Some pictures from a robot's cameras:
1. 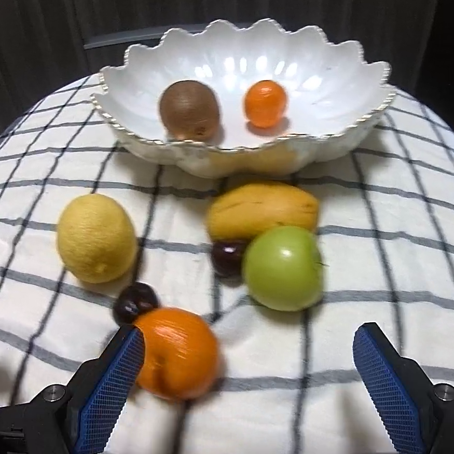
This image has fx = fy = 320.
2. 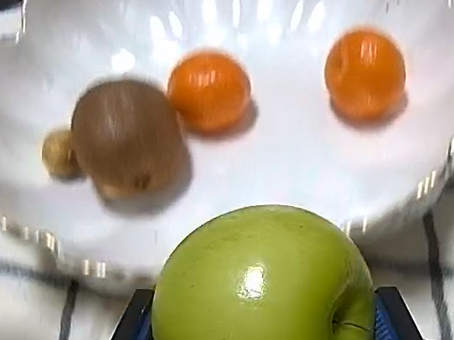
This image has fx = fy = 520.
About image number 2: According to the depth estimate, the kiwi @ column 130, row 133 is 0.237 m from the camera.
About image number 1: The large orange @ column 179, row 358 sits 0.137 m from the camera.
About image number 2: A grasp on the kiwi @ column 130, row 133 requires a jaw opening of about 0.054 m.
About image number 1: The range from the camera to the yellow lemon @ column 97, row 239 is 0.172 m.
